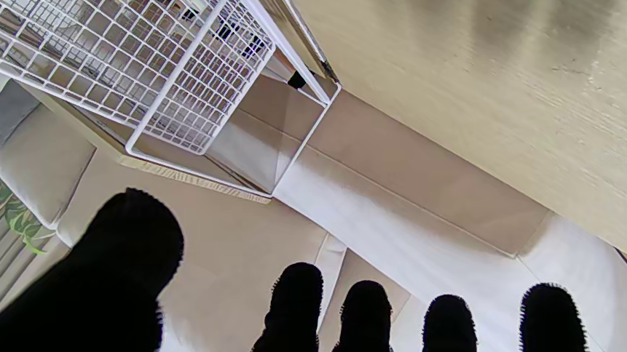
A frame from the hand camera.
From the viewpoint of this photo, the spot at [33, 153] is 60.4 cm away.
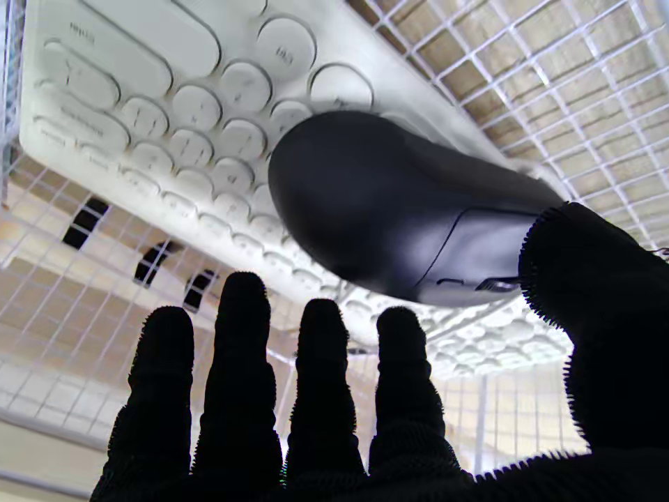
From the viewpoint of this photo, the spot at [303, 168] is 12.9 cm away.
